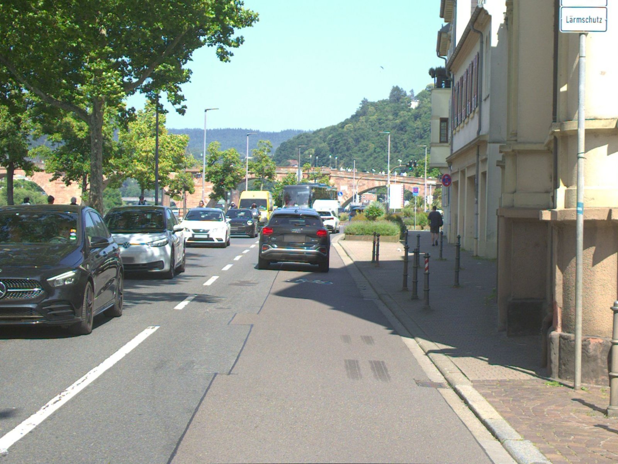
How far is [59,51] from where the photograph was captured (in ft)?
118

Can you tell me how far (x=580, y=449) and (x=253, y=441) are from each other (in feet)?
7.21

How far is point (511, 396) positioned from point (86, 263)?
619cm

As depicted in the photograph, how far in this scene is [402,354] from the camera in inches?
586

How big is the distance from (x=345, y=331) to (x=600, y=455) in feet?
28.2

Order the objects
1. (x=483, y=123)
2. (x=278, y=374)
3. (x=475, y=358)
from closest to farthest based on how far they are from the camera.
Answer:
(x=278, y=374) → (x=475, y=358) → (x=483, y=123)

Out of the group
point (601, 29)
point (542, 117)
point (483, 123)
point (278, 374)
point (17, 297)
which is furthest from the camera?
point (483, 123)

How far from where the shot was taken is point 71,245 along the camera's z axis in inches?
682

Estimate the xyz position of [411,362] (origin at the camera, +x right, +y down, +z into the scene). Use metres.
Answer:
(1.10, 1.40, 14.26)

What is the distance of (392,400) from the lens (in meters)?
11.3

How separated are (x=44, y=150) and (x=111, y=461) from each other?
62.7 meters

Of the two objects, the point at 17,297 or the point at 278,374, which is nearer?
the point at 278,374

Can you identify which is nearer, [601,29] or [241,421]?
[241,421]

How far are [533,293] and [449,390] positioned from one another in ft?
14.5

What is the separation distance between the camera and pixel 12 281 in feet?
50.1

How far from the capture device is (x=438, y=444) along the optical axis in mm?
9058

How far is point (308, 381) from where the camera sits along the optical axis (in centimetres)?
1221

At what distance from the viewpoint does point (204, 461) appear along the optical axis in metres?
8.22

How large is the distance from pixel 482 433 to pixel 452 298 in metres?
13.7

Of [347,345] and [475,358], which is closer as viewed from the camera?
[475,358]

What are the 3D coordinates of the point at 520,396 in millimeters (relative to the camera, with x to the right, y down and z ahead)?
(1840, 1418, 11518)

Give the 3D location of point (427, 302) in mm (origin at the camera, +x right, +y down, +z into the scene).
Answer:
(2015, 1187, 22447)

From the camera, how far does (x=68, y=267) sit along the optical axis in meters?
15.5
